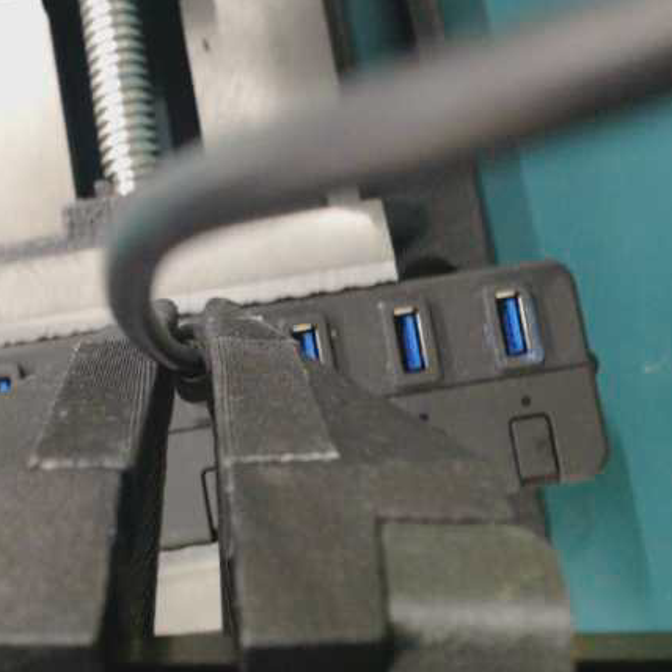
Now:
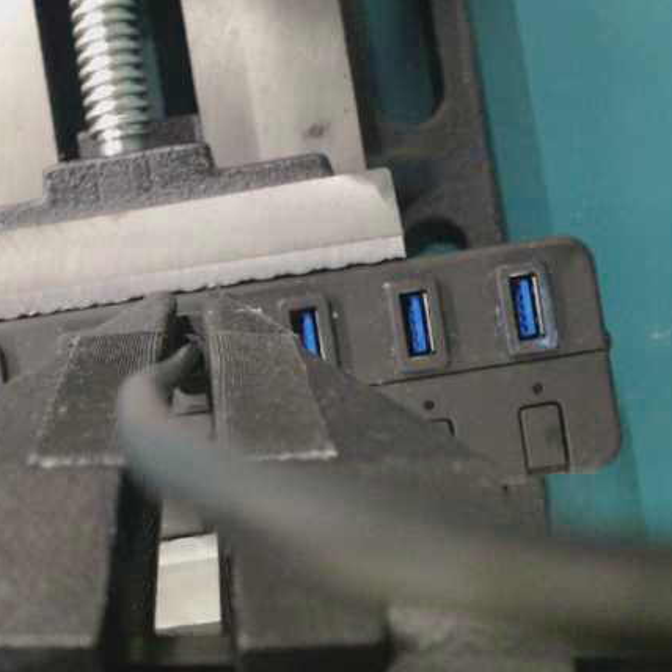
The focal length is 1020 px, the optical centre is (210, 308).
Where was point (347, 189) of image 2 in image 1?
[343, 217]
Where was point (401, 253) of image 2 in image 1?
[393, 277]
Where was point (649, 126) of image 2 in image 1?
[629, 171]
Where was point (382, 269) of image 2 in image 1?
[376, 292]
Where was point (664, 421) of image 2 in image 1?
[659, 451]
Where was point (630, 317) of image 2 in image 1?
[620, 351]
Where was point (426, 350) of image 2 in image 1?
[420, 367]
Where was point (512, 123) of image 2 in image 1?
[500, 170]
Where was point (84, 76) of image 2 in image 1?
[100, 125]
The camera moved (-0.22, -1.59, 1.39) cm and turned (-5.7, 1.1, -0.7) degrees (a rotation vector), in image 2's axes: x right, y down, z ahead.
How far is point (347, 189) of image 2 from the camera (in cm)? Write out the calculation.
Match in image 1: (343, 217)
Lens distortion: small
With the camera's turn undone = (343, 217) rotated by (5.7, -1.1, 0.7) degrees = (327, 115)
Shift in y = 115 - 189 = -74 px
Pixels from centre = 115 - 308 = -193 px
Depth = (focal length * move down - pixels from centre * move ahead) / shift = (1020 * (-1.59) - (-193) * 1.39) / (-74) = (-1621.8 - (-268.27)) / (-74) = -1353.53 / (-74) = 18.3 cm
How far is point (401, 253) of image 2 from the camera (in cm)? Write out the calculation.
Match in image 1: (393, 277)
Lens distortion: small
With the camera's turn undone = (393, 277) rotated by (5.7, -1.1, 0.7) degrees = (375, 177)
Shift in y = 177 - 253 = -76 px
Pixels from centre = 177 - 308 = -131 px
Depth = (focal length * move down - pixels from centre * move ahead) / shift = (1020 * (-1.59) - (-131) * 1.39) / (-76) = (-1621.8 - (-182.09)) / (-76) = -1439.71 / (-76) = 18.9 cm
